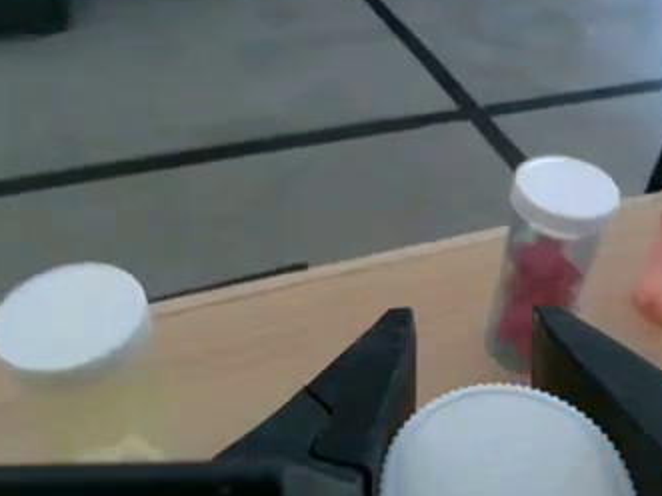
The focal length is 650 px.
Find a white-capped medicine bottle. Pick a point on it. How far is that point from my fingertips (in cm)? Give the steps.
Where the fingertips would meet: at (470, 337), depth ≈ 11.0 cm
White-capped medicine bottle: at (509, 479), depth ≈ 6.3 cm
Ahead = object depth - fingertip depth = 6.3 - 11.0 = -4.7 cm
Right of the fingertips ≈ -0.1 cm
Down from the fingertips ≈ 0.6 cm
Distance = sqrt(ahead^2 + right^2 + down^2) = sqrt((-4.7)^2 + (-0.1)^2 + 0.6^2) = 4.7 cm
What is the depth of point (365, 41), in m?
2.370
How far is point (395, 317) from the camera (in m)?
0.103
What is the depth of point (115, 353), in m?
0.112
